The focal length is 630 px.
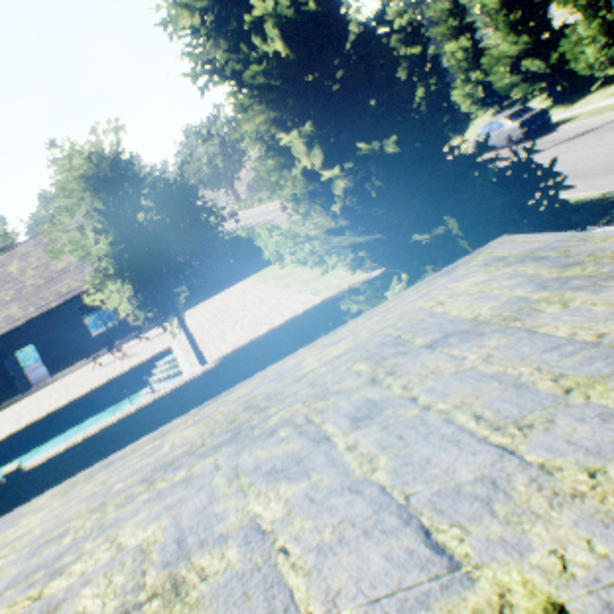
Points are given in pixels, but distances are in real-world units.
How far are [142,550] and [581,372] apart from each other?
5.40 ft

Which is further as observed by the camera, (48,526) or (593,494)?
(48,526)

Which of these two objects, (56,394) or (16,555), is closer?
(16,555)

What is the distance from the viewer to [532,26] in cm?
3518

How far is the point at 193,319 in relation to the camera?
29.5 m

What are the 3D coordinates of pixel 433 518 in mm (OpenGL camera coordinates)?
(307, -532, -1766)

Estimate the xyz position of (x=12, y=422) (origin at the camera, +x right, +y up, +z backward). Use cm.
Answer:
(-1302, -508, -2666)

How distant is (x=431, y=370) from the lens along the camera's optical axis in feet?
9.58

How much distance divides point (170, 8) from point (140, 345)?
68.8 feet

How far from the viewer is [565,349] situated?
2779mm

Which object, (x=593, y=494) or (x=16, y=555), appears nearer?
(x=593, y=494)

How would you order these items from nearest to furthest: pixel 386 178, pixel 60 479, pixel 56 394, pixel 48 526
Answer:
pixel 48 526 → pixel 386 178 → pixel 60 479 → pixel 56 394

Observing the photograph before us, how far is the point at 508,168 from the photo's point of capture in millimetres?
12196

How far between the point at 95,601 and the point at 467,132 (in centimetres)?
4694

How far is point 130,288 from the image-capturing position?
1653cm

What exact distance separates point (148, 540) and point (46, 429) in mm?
25384

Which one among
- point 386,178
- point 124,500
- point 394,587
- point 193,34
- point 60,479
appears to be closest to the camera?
point 394,587

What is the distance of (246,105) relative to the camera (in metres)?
11.6

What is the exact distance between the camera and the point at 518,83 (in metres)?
36.9

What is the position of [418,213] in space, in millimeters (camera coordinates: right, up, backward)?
(1837, 1662, -11240)

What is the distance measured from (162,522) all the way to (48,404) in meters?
27.1

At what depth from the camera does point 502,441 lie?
210cm

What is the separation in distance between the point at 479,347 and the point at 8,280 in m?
37.4
